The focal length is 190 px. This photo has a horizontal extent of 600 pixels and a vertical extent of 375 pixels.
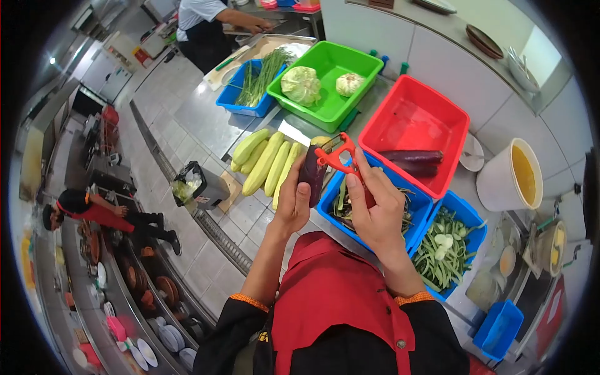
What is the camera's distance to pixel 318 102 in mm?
731

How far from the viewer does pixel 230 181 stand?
5.586ft

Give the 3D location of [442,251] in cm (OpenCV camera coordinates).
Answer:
(42.5, 17.4, 46.0)

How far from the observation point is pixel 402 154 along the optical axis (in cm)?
60.2

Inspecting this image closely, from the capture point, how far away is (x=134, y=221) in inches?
71.93

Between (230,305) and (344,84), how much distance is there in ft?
2.633

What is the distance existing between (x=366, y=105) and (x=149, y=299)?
6.621ft

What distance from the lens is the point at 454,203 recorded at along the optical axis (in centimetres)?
49.2

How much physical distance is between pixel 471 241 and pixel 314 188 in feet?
2.097

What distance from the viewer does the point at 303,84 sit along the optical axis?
2.114 ft

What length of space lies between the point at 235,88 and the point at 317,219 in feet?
2.240

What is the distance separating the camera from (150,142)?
2254 millimetres

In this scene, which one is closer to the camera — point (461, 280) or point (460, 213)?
point (461, 280)

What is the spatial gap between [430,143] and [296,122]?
0.545m

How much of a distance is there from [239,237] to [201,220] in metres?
0.533

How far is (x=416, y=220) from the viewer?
0.529 meters

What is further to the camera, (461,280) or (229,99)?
(229,99)

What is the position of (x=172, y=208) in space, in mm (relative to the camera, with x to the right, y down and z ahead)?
(-1556, 160, 1878)

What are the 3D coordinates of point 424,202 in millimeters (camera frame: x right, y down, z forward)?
(373, 23, 513)

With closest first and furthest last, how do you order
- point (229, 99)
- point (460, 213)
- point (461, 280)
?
point (461, 280)
point (460, 213)
point (229, 99)

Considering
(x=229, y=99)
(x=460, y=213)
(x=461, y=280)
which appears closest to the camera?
(x=461, y=280)

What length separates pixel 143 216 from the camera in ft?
6.118
